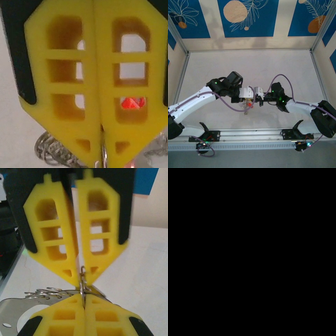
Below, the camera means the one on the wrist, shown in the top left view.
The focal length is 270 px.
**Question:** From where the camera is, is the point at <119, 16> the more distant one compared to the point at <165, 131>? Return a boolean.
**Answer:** False

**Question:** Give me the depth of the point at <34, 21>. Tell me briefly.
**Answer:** Maybe 76 millimeters.

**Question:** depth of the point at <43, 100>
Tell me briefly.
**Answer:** Approximately 86 millimeters.

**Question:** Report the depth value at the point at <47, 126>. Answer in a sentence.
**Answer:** It's about 90 millimeters away.

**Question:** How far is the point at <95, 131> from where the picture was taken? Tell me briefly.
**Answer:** 87 millimeters from the camera.

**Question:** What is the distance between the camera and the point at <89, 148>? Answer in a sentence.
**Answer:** I'd estimate 92 millimeters.

